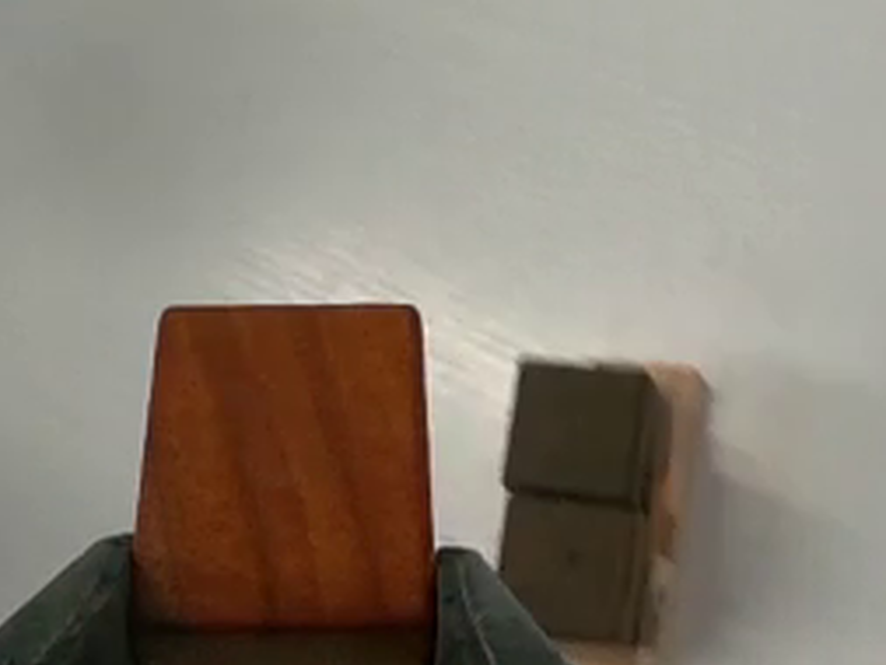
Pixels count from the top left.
[request] Is the dark brown block at 583,418 neither left of the centre nor in the exact middle of the photo?
[1] no
[2] yes
[reply] [2] yes
[request] Which half of the frame is the better place to drop a tool that must not touch the dark brown block at 583,418, right or left?
[1] right
[2] left
[reply] [2] left
[request] If you set aside whichever of the small reddish-brown wooden block at 288,460 and the dark brown block at 583,418 is farther from the camera, is the small reddish-brown wooden block at 288,460 what remains?
[1] no
[2] yes
[reply] [2] yes
[request] To centre the small reddish-brown wooden block at 288,460 in the next shot, should the wrist yaw right or left?
[1] right
[2] left
[reply] [2] left
